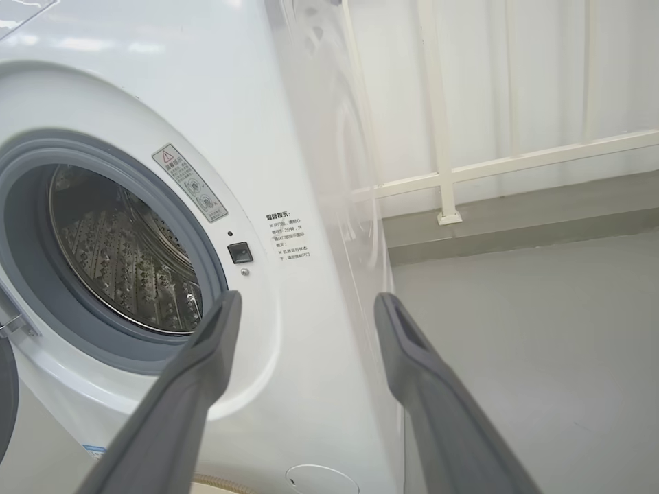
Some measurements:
[request] Need the farther of point (x=516, y=193) and the white railing at (x=544, y=158) from the camera.
[reply] Point (x=516, y=193)
[request] Estimate depth: point (x=489, y=154). Give it in centimetres. Roughly is fine.
[reply] About 106 cm
[request] Could you figure out which of point (x=40, y=309) and point (x=540, y=332) is farther away?
[reply] Point (x=540, y=332)
[request] Determine whether point (x=622, y=344) or point (x=99, y=433) is closer to the camera.
[reply] Point (x=99, y=433)
[request] Range to point (x=106, y=337)? Give it in centimetres. Roughly is fine.
[reply] About 46 cm
[request] how far apart point (x=540, y=332) and the white railing at (x=544, y=158)
Give it in centimetres. Roughly is fine.
[reply] About 52 cm
